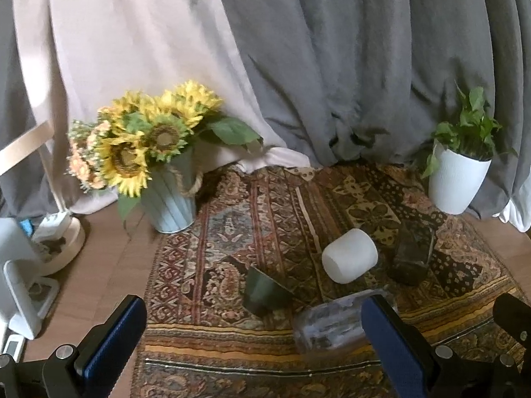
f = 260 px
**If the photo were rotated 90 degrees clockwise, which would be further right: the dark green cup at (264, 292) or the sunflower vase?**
the sunflower vase

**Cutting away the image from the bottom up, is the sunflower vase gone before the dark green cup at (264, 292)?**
no

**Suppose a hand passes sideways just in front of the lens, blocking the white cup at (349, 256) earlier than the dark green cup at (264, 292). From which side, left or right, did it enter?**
right

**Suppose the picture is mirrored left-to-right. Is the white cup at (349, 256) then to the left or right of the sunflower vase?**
left

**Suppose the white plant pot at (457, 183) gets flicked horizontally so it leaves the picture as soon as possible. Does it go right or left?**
right

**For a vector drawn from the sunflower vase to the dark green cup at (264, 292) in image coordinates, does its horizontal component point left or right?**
right

